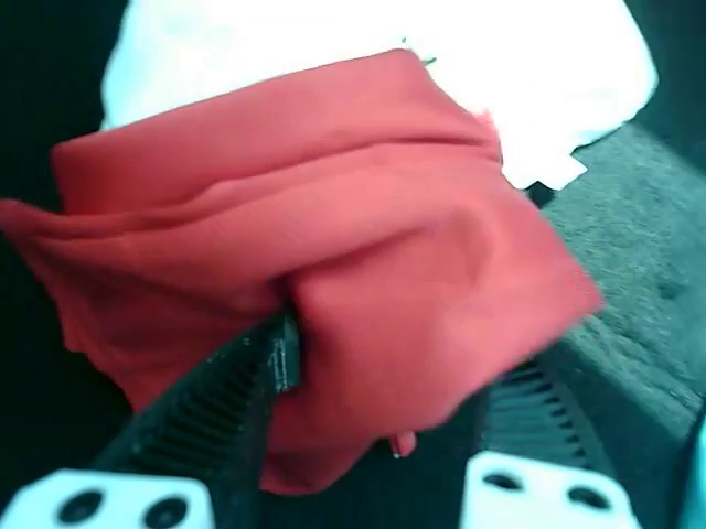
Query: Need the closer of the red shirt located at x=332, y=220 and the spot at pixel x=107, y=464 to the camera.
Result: spot at pixel x=107, y=464
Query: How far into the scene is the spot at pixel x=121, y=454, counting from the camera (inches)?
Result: 3.2
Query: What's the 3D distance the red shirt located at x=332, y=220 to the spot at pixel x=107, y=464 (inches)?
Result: 2.8
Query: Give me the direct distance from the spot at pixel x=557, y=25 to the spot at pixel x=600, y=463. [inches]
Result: 8.1
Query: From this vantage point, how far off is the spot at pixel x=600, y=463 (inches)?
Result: 3.3
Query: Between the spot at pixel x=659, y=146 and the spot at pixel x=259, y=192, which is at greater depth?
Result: spot at pixel x=659, y=146
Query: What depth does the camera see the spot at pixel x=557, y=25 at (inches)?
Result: 8.9
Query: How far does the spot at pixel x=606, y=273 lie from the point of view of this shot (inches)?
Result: 8.8
